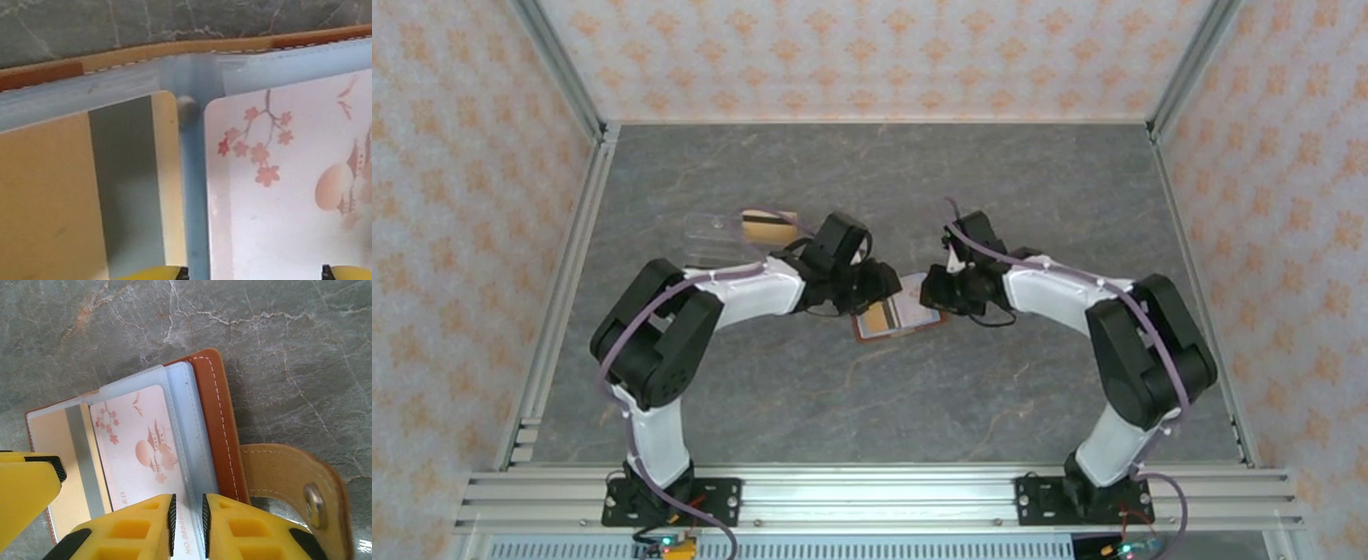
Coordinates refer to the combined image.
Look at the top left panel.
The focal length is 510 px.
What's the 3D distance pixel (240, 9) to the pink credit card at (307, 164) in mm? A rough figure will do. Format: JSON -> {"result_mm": 39}
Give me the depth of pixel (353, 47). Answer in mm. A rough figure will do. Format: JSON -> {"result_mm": 114}
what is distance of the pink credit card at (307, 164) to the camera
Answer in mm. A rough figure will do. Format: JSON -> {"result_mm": 119}
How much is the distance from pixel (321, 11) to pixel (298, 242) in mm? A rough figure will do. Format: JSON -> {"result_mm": 61}
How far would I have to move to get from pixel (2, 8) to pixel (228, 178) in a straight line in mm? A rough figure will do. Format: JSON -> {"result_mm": 54}
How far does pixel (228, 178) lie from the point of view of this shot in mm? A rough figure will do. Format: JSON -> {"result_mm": 110}
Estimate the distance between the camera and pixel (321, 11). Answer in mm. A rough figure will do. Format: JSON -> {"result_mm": 133}
